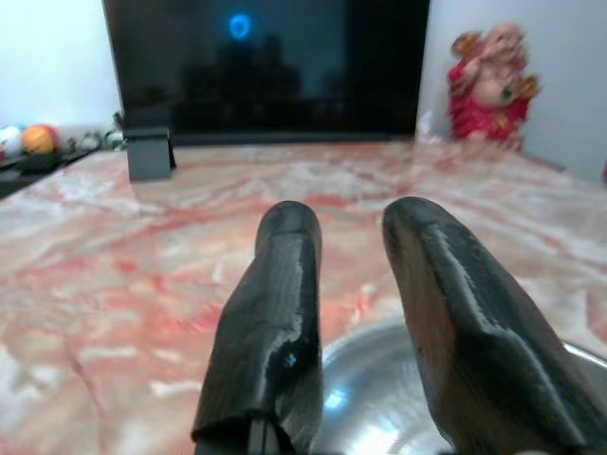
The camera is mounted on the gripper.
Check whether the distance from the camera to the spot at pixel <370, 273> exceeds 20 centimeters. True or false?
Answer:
True.
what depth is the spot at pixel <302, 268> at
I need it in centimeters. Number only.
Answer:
7.0
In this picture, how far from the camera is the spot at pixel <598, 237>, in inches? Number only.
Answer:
16.0
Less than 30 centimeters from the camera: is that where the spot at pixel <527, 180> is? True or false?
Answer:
False.
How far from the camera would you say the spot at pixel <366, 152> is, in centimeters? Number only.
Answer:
77.2
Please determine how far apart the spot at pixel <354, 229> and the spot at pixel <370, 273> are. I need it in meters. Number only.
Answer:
0.092
